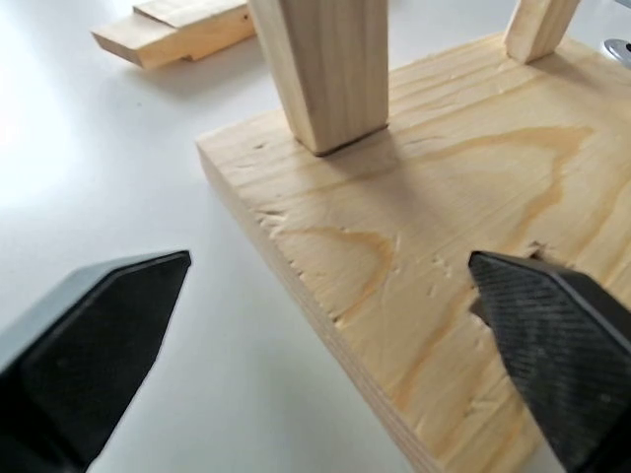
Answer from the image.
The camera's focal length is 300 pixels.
For pixel 487,299 versus pixel 95,439, closer to the camera is pixel 95,439.
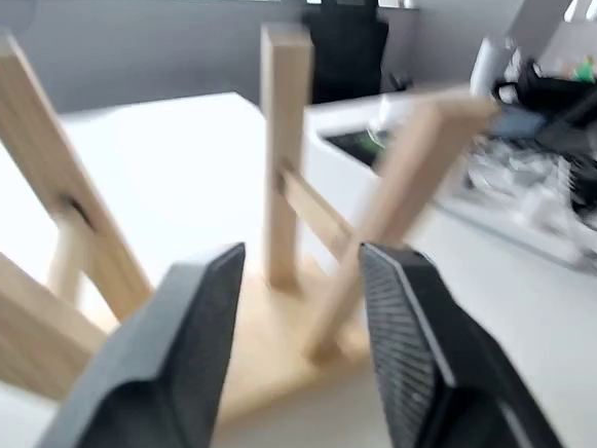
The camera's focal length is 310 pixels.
For pixel 482,57 versus pixel 273,246, closer to the camera is pixel 273,246.
